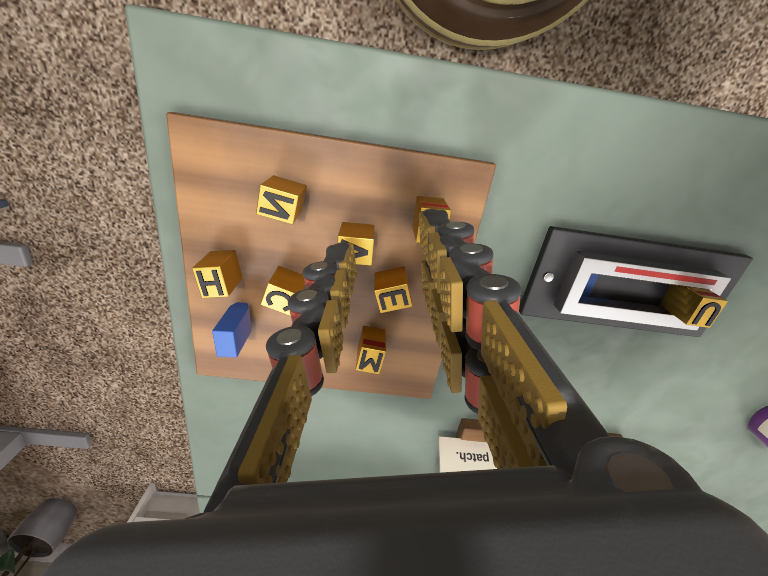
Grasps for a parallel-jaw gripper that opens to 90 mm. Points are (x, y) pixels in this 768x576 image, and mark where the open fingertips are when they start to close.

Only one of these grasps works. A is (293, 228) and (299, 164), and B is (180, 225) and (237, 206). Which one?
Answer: A

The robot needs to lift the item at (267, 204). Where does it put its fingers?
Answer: [[249, 185], [320, 205]]

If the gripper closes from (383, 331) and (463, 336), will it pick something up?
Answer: No

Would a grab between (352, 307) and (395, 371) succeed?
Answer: Yes

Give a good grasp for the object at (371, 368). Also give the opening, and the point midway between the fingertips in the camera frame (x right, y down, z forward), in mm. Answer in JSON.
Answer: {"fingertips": [[345, 340], [397, 345]], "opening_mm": 40, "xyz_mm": [-10, 42, 280]}

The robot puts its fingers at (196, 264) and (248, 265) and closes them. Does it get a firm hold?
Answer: Yes

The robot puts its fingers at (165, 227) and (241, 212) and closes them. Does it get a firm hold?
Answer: No

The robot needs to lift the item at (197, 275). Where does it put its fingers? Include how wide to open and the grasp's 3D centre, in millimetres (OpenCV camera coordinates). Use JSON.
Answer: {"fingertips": [[188, 277], [261, 264]], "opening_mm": 52, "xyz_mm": [-110, -12, 250]}

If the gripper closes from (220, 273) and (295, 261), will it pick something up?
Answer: No

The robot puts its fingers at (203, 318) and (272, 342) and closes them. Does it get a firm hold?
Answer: Yes

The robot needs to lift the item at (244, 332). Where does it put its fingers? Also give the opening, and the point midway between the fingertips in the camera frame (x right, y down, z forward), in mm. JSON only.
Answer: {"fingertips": [[215, 319], [264, 321]], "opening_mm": 36, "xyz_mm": [-106, 24, 267]}

